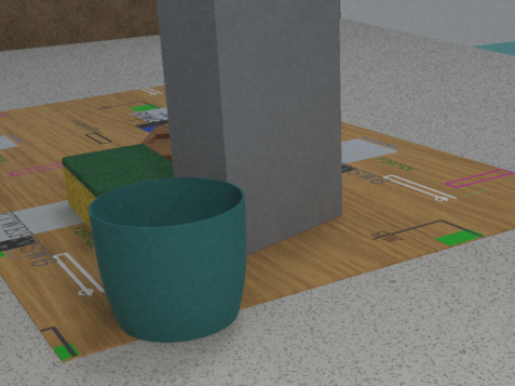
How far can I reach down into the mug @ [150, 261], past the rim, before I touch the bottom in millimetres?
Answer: 60
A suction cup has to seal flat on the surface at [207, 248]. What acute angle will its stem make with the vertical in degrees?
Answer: 89
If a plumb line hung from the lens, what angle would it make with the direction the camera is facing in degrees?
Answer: 72
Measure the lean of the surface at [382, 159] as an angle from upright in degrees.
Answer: 90
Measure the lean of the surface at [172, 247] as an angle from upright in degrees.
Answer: 1
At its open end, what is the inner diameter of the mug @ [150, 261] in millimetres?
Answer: 75
